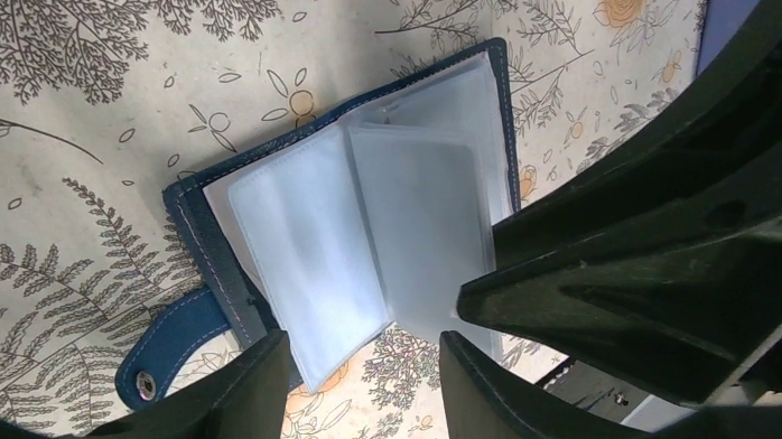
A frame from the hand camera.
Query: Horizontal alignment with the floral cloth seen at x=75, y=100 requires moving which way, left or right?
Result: My answer: left.
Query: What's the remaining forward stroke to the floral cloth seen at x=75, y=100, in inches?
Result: Roughly 1.8 inches.
